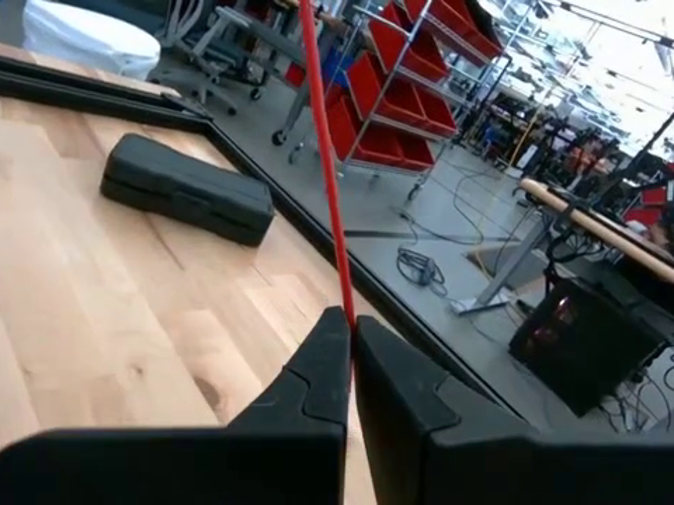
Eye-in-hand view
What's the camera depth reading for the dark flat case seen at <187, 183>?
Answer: 1.3ft
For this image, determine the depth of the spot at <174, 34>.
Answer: 9.5ft
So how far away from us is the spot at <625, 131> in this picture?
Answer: 14.2ft
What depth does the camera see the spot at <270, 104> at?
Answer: 14.1ft
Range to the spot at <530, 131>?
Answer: 15.6ft
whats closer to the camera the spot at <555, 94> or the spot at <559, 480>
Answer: the spot at <559, 480>
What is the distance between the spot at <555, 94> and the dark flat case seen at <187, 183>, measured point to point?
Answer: 16.4ft
